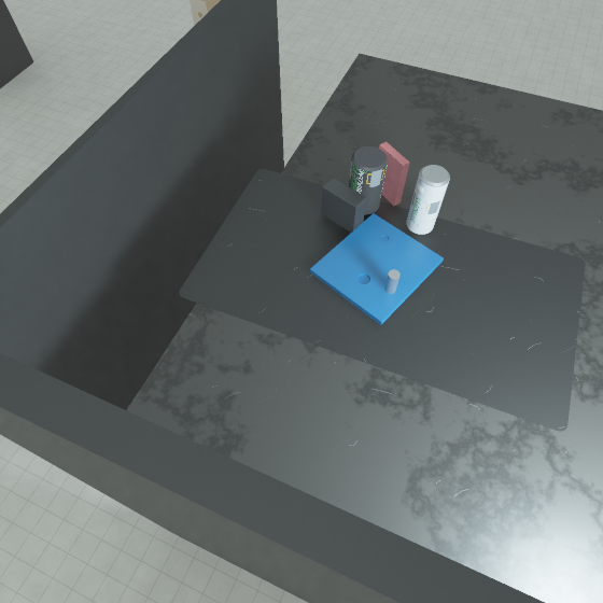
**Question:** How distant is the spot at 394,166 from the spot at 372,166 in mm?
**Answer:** 69

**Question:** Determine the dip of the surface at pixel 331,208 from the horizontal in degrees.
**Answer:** 90

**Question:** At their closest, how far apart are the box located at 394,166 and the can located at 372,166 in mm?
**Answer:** 16

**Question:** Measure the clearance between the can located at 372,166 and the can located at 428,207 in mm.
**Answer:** 62

